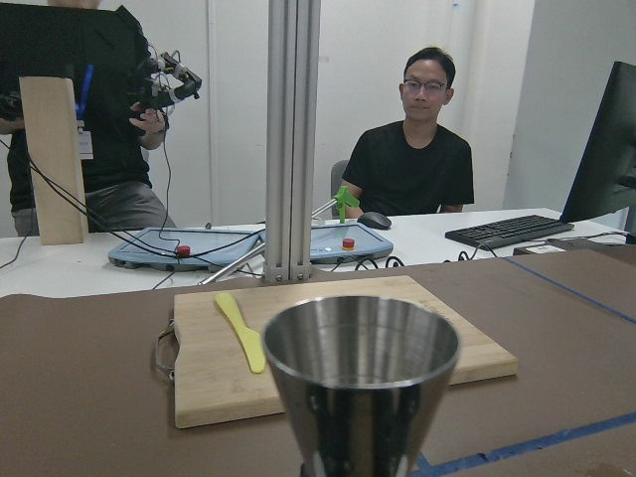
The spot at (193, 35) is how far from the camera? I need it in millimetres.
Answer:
Roughly 2283 mm
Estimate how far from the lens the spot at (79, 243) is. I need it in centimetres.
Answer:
Roughly 114.9 cm
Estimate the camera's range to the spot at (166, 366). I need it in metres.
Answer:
Roughly 0.451 m
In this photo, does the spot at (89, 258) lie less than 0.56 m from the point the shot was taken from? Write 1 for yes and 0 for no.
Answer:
0
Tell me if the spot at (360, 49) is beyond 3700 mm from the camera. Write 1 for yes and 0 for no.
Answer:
0
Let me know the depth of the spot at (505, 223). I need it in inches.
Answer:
Roughly 55.6 in
